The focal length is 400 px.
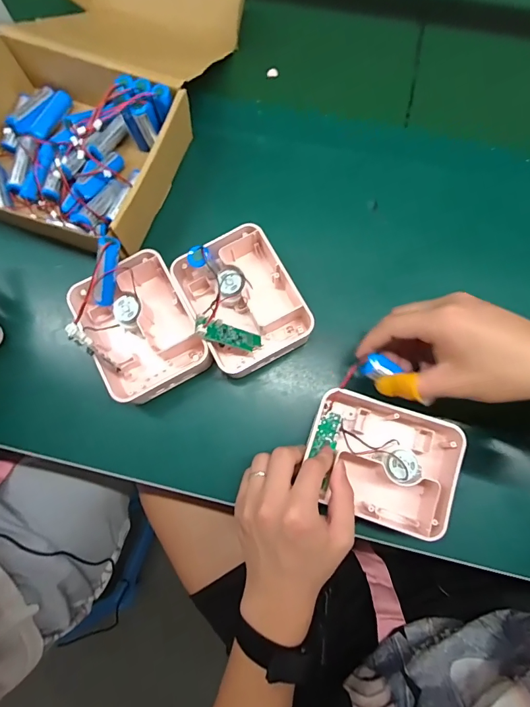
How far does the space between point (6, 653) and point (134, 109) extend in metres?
0.614

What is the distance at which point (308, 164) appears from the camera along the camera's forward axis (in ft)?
1.482

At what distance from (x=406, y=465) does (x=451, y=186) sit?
0.316 metres

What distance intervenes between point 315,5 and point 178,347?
0.482 meters

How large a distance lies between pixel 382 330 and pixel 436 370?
0.051 m

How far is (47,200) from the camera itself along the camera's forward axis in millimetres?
440

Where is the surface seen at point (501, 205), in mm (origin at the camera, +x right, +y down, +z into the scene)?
(262, -164, 439)

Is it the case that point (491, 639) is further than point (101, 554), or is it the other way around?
point (101, 554)

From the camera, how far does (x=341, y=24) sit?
1.665 ft

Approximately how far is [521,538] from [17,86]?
28.42 inches

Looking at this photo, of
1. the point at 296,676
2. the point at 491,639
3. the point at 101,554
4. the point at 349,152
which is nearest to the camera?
the point at 296,676

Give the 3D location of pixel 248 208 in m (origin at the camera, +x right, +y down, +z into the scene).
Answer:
(-0.019, -0.164, 0.450)

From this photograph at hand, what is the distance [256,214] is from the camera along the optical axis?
1.474 ft

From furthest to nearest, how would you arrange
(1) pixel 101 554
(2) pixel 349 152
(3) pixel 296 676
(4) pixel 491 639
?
(1) pixel 101 554 > (2) pixel 349 152 > (4) pixel 491 639 > (3) pixel 296 676

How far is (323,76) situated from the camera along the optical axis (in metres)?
0.484

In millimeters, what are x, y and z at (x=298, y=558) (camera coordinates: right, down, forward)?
(25, 155, 300)

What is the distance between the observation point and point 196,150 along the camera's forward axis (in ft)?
1.481

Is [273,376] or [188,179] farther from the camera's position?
[188,179]

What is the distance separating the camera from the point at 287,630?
0.306 metres

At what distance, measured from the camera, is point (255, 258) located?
421 millimetres

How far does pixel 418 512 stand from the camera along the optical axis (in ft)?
1.188

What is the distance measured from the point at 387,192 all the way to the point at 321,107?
13.7cm
